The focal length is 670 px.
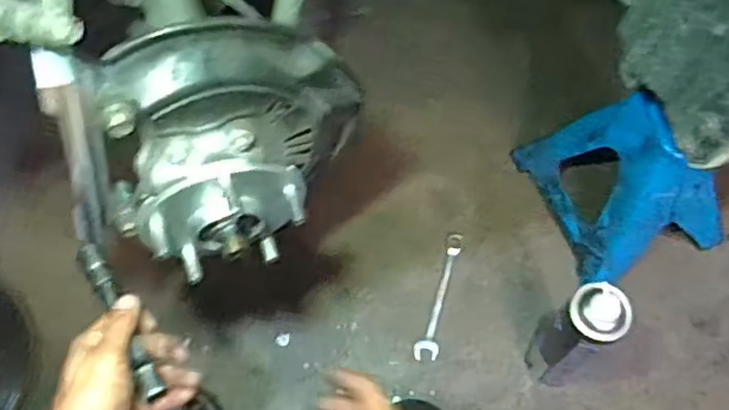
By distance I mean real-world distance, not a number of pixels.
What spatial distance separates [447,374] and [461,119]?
1.313 feet

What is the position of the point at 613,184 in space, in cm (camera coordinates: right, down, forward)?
(32.3, -2.7, 87.2)

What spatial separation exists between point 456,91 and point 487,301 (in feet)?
1.154

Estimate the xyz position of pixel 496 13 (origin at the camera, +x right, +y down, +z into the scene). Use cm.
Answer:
(22.4, -32.3, 113.4)

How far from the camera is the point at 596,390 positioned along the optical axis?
0.868m

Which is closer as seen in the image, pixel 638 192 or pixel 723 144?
pixel 723 144

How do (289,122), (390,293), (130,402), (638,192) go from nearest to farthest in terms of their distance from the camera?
(130,402) < (289,122) < (638,192) < (390,293)

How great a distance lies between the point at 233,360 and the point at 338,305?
0.534 ft

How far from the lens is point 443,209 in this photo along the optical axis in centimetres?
98.5

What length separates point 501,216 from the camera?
0.985 meters

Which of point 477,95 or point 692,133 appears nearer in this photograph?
point 692,133

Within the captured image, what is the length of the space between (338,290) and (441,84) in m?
0.382

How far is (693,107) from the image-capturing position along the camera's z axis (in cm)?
57.7

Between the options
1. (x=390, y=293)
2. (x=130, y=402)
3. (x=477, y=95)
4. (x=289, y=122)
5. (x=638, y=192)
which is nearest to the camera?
(x=130, y=402)

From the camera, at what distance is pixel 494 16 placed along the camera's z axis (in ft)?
3.725

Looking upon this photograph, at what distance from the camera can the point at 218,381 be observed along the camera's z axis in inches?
35.69

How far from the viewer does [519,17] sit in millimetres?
1122

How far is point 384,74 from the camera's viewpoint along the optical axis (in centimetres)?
108.7

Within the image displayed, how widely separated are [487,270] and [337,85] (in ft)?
1.617

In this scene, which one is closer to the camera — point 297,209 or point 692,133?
point 297,209

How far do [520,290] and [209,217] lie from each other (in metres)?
0.557

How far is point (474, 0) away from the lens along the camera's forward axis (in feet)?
3.745

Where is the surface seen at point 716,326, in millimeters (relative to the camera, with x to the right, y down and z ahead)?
(478, 165, 910)
